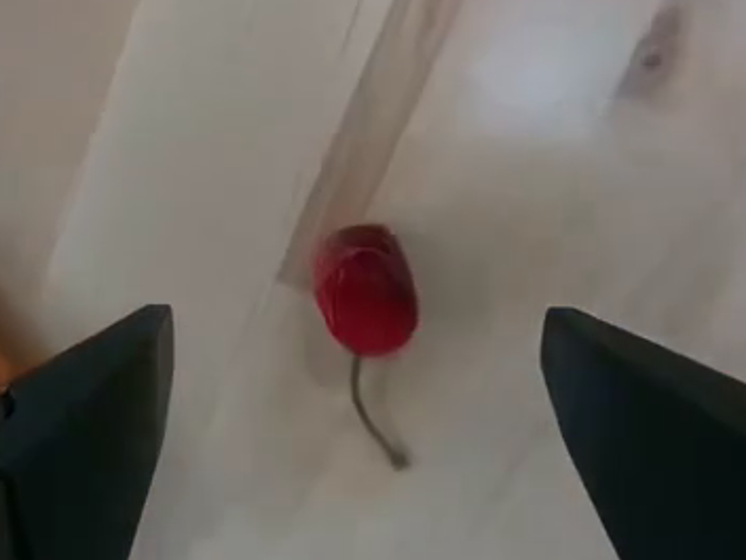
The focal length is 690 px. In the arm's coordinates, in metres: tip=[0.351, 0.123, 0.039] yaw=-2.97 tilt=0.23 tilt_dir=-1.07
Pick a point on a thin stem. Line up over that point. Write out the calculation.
Thin stem: pixel (360, 398)
Where the gripper would land: (360, 316)
Error right in the image ≈ 0.000 m
Error up in the image ≈ -0.023 m
Image right, in the arm's axes = (cos(yaw), sin(yaw)) = (cos(-2.97), sin(-2.97)) = (-0.985, -0.171)
Image up, in the arm's axes = (-sin(yaw), cos(yaw)) = (0.171, -0.985)
Move = error right × image right + error up × image up = 0.000 × (-0.985, -0.171) + (-0.023) × (0.171, -0.985) = (-0.004, 0.023) m
New position = tip + move = (0.351, 0.123) + (-0.004, 0.023) = (0.347, 0.146) m
Length of the move = √((-0.004)² + 0.023²) = 0.023 m
Lined up already (within 0.02 m)? 0.023 ≥ 0.02, so no
